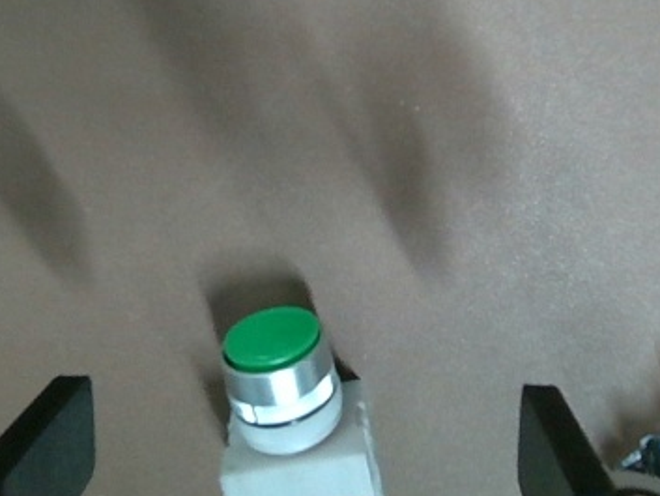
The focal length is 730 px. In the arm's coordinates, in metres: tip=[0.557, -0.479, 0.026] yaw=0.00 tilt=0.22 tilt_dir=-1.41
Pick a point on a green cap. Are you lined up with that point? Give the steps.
Green cap: pixel (272, 339)
Going straight down, the gripper lands at: (308, 407)
Offset right in the picture ≈ -0.009 m
Offset up in the picture ≈ 0.013 m
Picture right, in the arm's axes = (cos(yaw), sin(yaw)) = (cos(0.00), sin(0.00)) = (1.000, 0.000)
Picture up, in the arm's axes = (-sin(yaw), cos(yaw)) = (0.000, 1.000)
Move = offset right × picture right + offset up × picture up = -0.009 × (1.000, 0.000) + 0.013 × (0.000, 1.000) = (-0.009, 0.013) m
Goal = tip + move = (0.557, -0.479) + (-0.009, 0.013) = (0.548, -0.466) m
Distance to move = √((-0.009)² + 0.013²) = 0.016 m
Lined up (within 0.02 m)? 0.016 < 0.02, so yes
